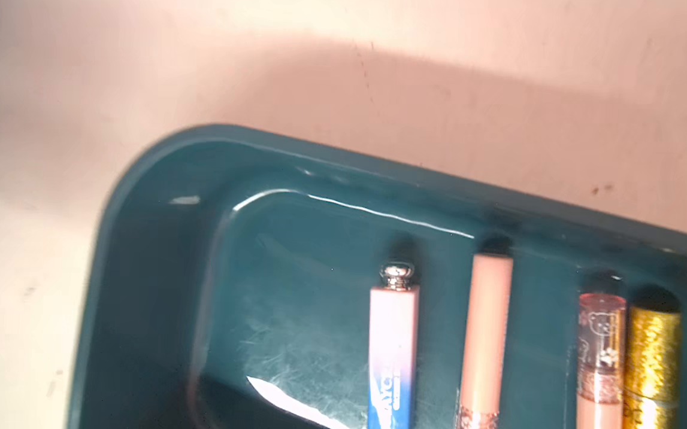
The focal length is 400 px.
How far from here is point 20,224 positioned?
0.246 m

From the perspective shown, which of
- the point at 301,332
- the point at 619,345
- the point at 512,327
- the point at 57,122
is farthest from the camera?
the point at 57,122

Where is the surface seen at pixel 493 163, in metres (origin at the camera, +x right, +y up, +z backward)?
(0.071, 0.022, -0.185)

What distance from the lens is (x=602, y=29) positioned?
175 millimetres

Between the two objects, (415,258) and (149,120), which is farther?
(149,120)

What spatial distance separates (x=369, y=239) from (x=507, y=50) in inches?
4.11

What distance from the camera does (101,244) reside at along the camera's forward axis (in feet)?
0.536

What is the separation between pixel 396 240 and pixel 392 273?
1.7cm

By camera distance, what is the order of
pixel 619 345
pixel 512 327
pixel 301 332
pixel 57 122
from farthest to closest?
pixel 57 122 > pixel 301 332 > pixel 512 327 > pixel 619 345

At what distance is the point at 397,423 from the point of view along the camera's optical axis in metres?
0.181

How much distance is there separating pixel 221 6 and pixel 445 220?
0.152 meters

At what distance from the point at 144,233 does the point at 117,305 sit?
30 mm

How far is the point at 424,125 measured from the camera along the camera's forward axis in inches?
7.58

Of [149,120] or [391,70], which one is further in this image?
[149,120]

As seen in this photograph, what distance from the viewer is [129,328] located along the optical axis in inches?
7.20

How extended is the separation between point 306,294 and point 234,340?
0.153 ft

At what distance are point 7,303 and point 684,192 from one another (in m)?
0.359

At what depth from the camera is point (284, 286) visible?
0.208 meters

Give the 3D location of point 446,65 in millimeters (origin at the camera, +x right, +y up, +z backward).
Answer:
(49, 65, -190)

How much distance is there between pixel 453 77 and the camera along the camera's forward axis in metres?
0.189

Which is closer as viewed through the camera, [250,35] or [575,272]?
[575,272]

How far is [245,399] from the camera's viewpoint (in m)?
0.213

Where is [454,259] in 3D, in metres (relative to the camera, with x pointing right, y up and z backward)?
(0.054, -0.020, -0.188)
